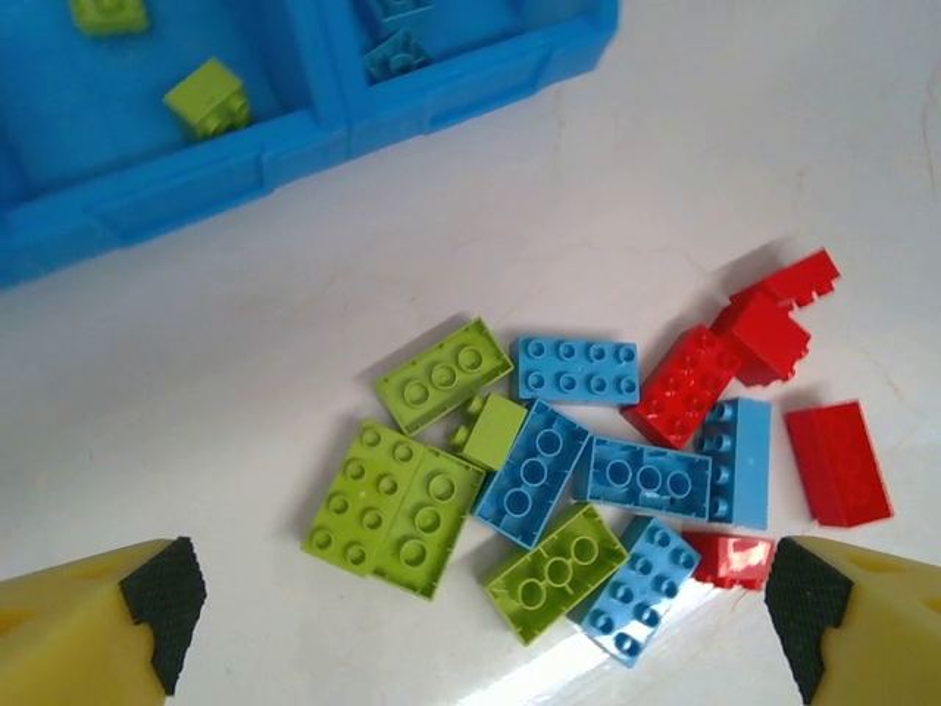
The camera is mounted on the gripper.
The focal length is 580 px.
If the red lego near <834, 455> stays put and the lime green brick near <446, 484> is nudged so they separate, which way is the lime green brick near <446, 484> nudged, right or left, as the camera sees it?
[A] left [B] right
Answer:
[A] left
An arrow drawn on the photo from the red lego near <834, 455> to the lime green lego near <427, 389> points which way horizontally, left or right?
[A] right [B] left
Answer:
[B] left
